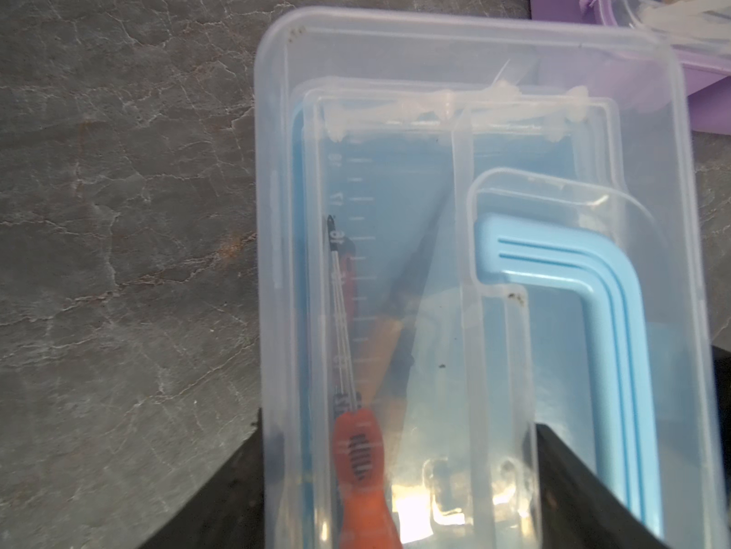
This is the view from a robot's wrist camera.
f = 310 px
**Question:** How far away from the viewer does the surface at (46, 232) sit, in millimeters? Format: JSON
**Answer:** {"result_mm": 184}

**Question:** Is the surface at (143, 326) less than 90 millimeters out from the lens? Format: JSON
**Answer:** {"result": false}

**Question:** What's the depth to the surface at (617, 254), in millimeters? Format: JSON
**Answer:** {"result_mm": 88}

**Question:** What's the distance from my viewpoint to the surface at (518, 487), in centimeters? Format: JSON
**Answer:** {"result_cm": 9.4}

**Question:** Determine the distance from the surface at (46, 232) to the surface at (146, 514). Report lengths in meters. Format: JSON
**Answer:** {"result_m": 0.156}

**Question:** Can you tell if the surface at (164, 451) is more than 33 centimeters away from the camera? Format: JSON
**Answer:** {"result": false}

